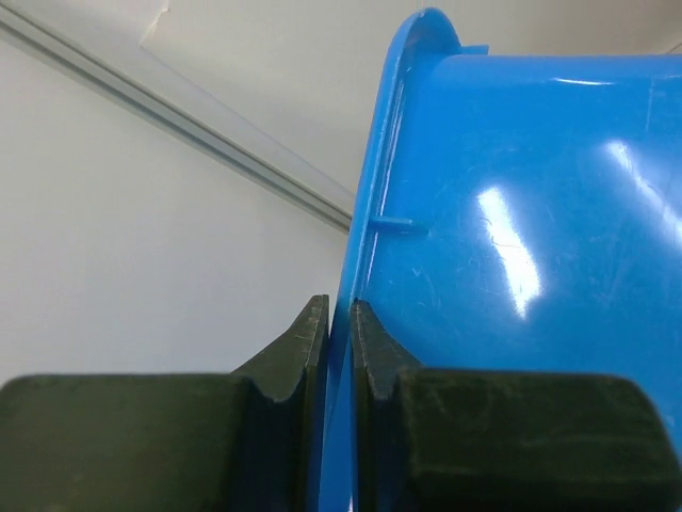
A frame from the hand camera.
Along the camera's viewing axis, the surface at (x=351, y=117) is 66.2 centimeters out.
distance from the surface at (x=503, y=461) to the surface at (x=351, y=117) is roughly 67.4 centimeters
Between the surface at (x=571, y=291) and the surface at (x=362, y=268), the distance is 7.4 centimeters.
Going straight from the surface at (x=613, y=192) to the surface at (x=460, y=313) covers 7.1 centimeters.
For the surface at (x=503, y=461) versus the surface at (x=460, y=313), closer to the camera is the surface at (x=503, y=461).
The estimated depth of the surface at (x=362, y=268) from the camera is 15.3 centimeters.
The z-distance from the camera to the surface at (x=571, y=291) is 14.5 centimeters.
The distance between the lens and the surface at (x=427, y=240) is 16.0 centimeters.
